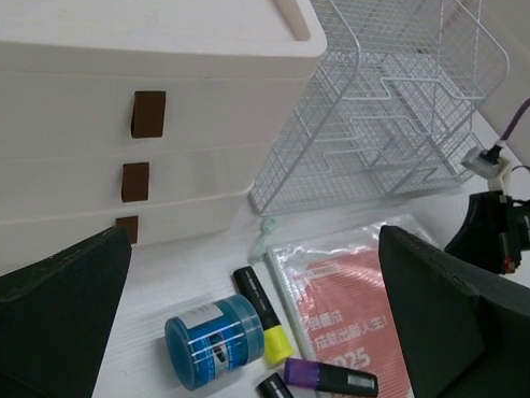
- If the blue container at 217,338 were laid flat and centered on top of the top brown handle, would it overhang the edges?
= yes
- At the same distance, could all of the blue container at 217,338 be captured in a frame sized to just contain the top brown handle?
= no
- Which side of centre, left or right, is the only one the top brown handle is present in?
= left
